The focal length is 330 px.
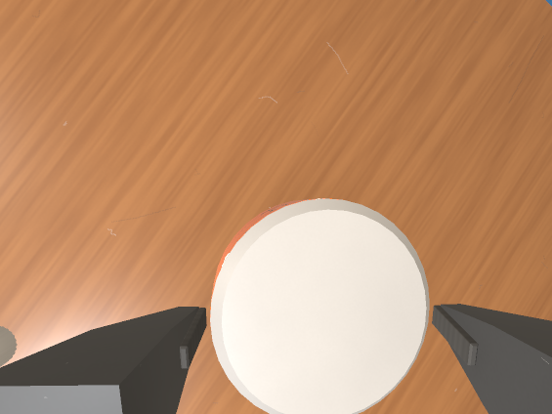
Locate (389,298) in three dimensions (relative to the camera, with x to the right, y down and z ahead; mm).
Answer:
(42, 34, 123)

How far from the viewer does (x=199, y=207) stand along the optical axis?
0.147 meters

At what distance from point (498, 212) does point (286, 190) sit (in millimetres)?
111

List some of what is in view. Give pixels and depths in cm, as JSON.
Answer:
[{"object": "can", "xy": [318, 310], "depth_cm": 11.9}]

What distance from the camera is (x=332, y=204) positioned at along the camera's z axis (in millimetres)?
121

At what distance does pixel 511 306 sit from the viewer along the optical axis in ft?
0.559

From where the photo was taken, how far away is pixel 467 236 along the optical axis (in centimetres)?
16.6

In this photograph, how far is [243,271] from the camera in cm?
11.5

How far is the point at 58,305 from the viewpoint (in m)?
0.139

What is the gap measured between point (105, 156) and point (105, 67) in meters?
0.037

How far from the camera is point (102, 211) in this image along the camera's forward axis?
0.141 meters

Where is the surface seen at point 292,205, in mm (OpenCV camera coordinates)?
(6, -1, 121)

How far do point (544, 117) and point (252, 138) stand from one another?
0.501ft

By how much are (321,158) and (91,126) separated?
99 mm

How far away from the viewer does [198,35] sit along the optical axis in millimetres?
146

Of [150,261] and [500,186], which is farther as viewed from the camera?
[500,186]

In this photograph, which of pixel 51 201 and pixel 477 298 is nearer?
pixel 51 201
